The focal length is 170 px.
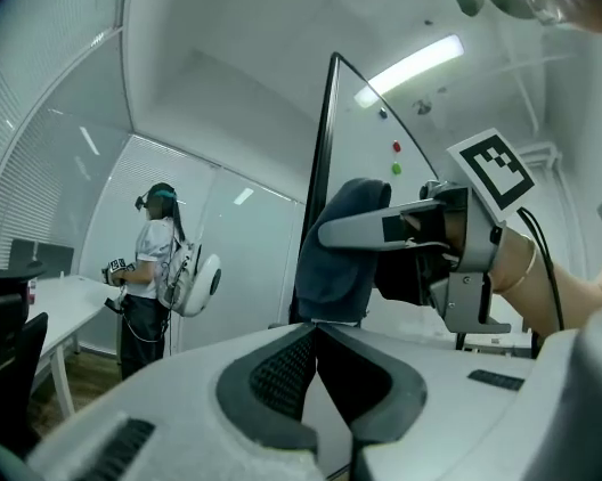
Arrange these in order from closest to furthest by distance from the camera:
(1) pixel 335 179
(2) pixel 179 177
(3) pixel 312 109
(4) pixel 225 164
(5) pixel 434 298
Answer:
1. (5) pixel 434 298
2. (1) pixel 335 179
3. (2) pixel 179 177
4. (4) pixel 225 164
5. (3) pixel 312 109

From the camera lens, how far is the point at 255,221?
2.195m

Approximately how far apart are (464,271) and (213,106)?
2.833 meters

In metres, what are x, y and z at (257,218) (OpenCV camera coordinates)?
(-0.573, -0.290, 2.209)

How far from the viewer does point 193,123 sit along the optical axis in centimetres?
174.7

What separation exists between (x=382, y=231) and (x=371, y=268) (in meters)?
0.035

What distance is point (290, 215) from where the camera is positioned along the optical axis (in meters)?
2.476

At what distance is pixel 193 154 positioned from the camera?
1789 millimetres

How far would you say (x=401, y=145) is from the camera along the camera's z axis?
1.343 ft

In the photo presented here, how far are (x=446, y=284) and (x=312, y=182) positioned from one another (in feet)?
0.575

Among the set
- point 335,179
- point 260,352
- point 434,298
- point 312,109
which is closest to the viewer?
point 260,352

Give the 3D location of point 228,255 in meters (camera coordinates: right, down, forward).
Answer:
(-0.862, 0.182, 1.976)

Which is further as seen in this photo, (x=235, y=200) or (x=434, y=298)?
(x=235, y=200)

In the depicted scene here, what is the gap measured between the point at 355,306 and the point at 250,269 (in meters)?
2.102

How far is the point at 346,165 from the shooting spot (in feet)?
0.790

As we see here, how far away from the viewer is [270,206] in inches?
91.31

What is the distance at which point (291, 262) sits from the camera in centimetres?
242.5

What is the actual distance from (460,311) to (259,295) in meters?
2.233

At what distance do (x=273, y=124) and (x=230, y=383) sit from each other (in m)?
2.887

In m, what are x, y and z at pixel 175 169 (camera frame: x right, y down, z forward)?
(-1.472, -0.823, 1.693)

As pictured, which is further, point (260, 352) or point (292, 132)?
point (292, 132)

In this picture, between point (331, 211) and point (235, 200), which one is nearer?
point (331, 211)

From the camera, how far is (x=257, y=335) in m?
0.090
